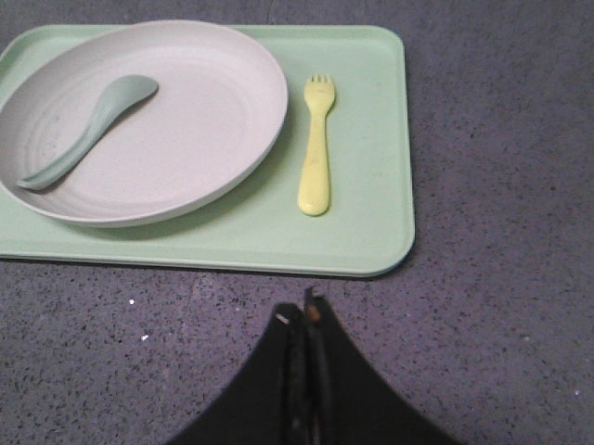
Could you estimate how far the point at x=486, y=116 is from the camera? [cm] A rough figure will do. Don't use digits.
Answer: Thirty-seven centimetres.
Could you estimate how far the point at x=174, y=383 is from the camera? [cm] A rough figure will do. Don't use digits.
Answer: Twenty-five centimetres.
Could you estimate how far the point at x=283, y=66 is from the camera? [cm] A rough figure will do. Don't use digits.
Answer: Forty-two centimetres.
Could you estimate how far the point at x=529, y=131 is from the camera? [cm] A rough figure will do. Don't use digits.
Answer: Thirty-six centimetres.
